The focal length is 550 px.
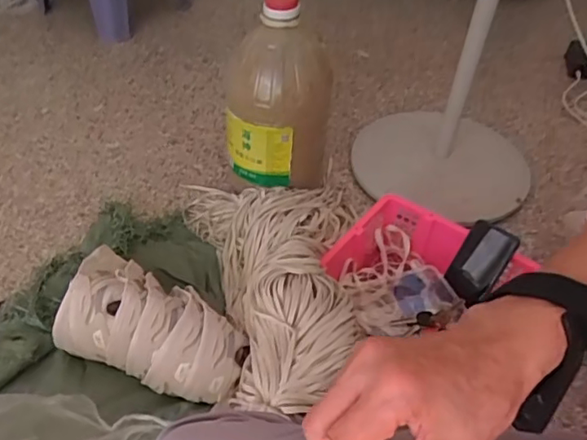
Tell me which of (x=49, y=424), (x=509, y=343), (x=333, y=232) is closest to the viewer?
(x=509, y=343)

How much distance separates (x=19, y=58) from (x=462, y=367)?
146.6 centimetres

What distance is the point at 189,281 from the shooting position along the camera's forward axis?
39.30 inches

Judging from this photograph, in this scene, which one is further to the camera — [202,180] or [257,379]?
[202,180]

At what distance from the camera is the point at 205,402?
0.830 m

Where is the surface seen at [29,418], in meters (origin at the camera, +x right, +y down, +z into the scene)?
(-0.360, 0.271, 0.717)

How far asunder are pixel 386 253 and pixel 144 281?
52.6cm

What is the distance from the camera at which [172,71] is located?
57.35 inches

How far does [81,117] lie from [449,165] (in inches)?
37.35

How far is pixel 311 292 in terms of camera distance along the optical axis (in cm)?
84.8

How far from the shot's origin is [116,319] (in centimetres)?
79.5

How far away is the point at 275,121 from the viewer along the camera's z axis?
41.15 inches

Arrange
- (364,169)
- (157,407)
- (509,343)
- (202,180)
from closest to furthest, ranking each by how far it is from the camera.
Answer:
(509,343) < (157,407) < (202,180) < (364,169)

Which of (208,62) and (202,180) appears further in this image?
(208,62)

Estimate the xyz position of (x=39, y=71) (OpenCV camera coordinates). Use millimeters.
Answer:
(-665, -389, 1388)

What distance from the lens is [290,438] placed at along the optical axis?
0.356 metres

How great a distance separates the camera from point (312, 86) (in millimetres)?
976

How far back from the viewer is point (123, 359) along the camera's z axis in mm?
819

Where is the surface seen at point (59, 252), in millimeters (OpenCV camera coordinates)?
(-458, 63, 1034)

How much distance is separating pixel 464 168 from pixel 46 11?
49.34 inches

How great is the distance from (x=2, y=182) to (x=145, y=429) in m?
0.687

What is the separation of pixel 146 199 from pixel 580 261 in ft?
3.099

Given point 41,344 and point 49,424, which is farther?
point 41,344
